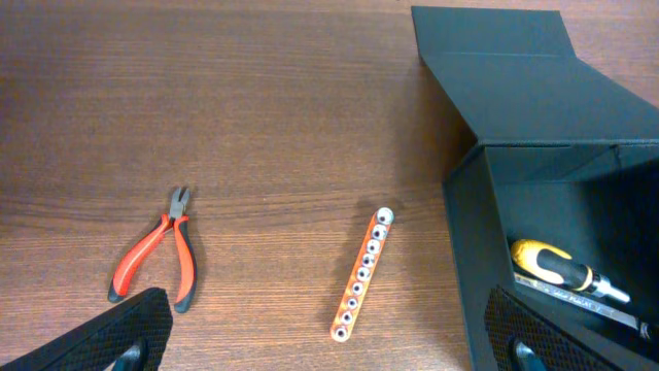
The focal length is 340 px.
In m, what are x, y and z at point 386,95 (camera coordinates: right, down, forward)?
(0.063, -0.102, 0.376)

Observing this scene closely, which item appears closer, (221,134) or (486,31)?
(221,134)

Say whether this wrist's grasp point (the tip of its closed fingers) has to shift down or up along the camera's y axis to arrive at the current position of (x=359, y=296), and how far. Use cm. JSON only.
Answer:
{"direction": "down", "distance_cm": 5.9}

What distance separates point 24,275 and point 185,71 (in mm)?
241

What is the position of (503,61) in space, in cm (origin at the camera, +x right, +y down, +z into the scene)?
(20.6, -15.0, 39.8)

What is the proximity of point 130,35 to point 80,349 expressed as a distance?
41.8 cm

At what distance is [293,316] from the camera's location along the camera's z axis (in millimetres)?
285

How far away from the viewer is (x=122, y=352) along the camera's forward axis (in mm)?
75

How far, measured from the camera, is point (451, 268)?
0.310 meters

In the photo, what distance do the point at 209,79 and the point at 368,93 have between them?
0.576ft

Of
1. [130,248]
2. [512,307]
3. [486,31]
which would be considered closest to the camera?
[512,307]

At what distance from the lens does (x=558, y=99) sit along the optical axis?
32.9cm

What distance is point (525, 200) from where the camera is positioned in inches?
13.37

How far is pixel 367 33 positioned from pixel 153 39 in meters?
0.249

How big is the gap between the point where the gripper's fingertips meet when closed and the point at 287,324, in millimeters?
207

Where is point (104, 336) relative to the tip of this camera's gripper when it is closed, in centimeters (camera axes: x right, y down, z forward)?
(-4.6, -0.3, -2.7)

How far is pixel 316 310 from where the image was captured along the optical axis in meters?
0.288

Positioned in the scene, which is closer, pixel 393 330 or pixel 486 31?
pixel 393 330

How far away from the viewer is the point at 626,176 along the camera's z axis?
0.342 meters

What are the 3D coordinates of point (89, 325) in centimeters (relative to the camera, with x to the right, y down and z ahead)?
(-5.1, 3.0, 7.0)

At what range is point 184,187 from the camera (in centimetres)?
31.9

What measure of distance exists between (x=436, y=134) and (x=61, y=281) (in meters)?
0.378

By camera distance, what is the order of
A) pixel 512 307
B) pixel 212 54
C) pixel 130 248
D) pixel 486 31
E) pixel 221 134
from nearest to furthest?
pixel 512 307
pixel 130 248
pixel 221 134
pixel 212 54
pixel 486 31

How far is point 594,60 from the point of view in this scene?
421 mm

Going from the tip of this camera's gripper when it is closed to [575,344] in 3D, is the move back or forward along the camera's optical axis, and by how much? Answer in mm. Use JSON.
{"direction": "back", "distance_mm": 33}

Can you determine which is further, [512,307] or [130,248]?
[130,248]

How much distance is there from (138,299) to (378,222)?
0.240 metres
